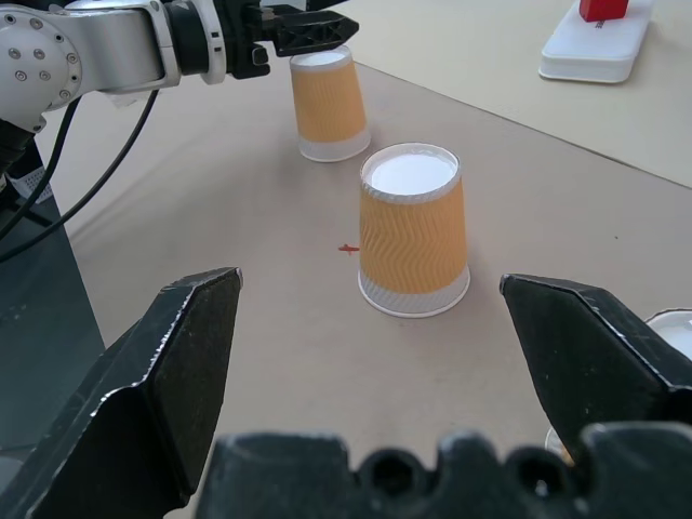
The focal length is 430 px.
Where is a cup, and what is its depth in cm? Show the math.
Location: (414, 275)
Edge pixels: (414, 143), (414, 317)
Apparent span = 317 - 143 = 174 px
Physical span ≈ 10.1 cm
Depth = focal length * physical span / apparent span = 430 * 10.1 / 174 = 25.0 cm
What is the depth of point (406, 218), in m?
0.219
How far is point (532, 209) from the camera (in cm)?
30.4
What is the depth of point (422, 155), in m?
0.233
